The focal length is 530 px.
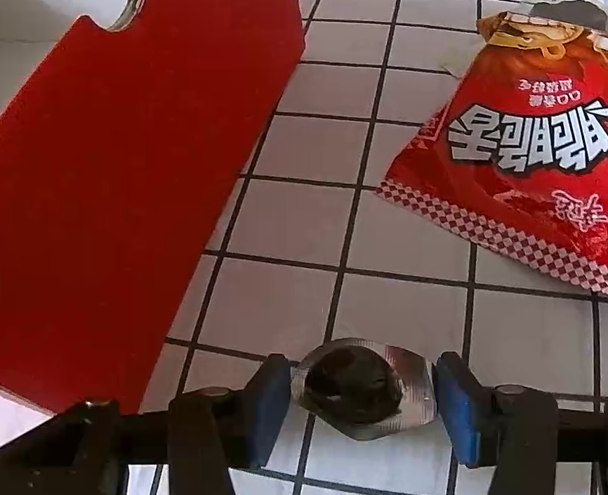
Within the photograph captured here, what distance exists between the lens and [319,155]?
0.719 ft

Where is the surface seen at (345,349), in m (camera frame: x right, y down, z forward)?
(0.012, 0.029, 0.150)

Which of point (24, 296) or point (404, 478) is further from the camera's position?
point (404, 478)

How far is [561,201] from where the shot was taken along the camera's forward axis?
0.548 ft

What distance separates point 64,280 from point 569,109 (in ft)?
0.565

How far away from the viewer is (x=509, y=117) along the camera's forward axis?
0.589ft

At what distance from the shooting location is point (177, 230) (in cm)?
18.1

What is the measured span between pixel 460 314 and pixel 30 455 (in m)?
0.141

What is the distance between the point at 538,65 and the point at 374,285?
0.104 metres

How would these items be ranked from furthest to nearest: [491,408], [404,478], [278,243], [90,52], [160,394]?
[278,243]
[160,394]
[404,478]
[90,52]
[491,408]

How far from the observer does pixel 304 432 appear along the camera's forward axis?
16.0 cm

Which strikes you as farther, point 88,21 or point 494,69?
point 494,69

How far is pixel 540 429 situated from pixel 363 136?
6.41 inches

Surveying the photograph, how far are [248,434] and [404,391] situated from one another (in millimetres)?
59

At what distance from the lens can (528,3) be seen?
10.28 inches

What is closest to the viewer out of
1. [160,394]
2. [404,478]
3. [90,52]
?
[90,52]

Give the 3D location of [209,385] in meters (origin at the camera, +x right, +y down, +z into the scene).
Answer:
(-0.033, 0.047, 0.173)

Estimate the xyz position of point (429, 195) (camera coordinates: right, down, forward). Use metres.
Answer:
(0.048, -0.020, 0.197)

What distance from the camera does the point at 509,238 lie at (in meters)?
0.179

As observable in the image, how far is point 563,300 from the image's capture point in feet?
0.556

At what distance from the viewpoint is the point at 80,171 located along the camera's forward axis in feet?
0.418

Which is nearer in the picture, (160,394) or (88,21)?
(88,21)
